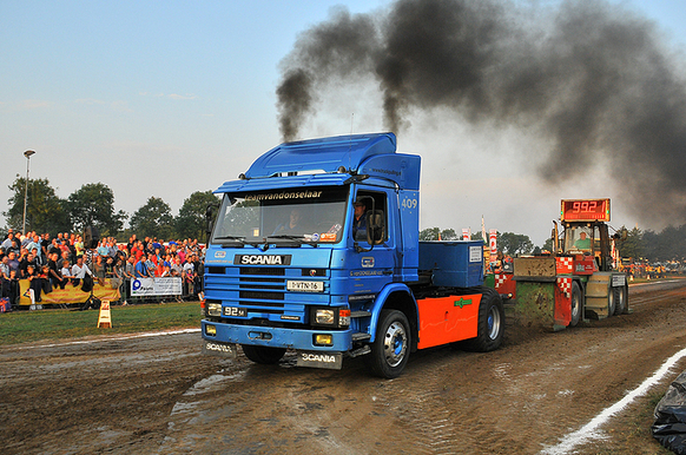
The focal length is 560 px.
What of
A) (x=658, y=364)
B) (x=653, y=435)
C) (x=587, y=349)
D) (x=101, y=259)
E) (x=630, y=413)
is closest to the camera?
(x=653, y=435)

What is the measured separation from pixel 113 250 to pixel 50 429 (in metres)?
16.0

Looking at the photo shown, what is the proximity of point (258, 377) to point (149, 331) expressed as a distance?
5.55 meters

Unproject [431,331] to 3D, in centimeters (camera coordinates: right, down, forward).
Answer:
(135, 158, 848)

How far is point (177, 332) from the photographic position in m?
12.1

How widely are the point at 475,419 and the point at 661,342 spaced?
7.20 m

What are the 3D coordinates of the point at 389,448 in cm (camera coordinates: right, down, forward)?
(41, 196, 498)

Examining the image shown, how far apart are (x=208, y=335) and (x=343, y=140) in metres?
3.42

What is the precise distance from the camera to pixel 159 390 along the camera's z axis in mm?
6774

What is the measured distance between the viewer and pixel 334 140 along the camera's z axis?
848 centimetres

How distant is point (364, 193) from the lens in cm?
740

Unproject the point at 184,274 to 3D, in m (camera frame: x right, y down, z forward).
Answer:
(-5.88, 1.72, 20.79)

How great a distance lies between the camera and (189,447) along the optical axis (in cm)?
489

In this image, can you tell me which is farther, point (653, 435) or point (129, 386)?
point (129, 386)

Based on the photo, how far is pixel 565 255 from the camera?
16068mm

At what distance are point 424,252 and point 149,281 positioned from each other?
12.7 m

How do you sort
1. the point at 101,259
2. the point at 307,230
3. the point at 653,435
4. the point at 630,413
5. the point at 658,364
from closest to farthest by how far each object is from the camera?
1. the point at 653,435
2. the point at 630,413
3. the point at 307,230
4. the point at 658,364
5. the point at 101,259

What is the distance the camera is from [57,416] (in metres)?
5.67

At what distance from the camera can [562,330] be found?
13334mm

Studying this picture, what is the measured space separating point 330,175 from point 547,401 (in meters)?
3.84

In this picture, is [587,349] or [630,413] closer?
[630,413]

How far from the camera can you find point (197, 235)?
74.2 m
